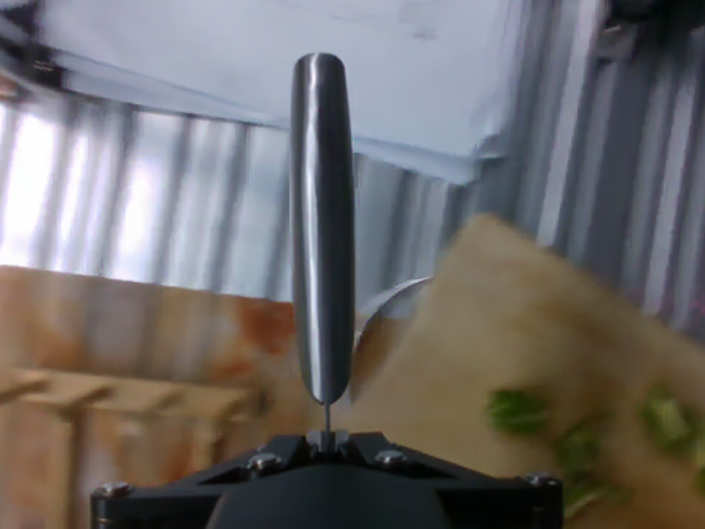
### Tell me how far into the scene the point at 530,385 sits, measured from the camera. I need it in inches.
17.7 inches

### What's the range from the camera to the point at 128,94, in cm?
45.7 centimeters

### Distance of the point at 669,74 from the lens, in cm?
47.8 centimeters

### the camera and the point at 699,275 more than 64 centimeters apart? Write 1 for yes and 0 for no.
0

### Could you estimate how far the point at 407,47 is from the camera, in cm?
46.5 centimeters

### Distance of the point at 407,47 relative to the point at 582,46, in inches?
5.0 inches

